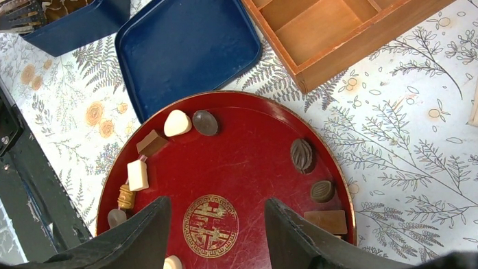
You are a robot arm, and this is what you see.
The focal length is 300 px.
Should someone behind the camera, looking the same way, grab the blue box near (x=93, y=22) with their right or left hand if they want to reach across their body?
right
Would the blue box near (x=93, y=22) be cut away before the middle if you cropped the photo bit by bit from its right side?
no
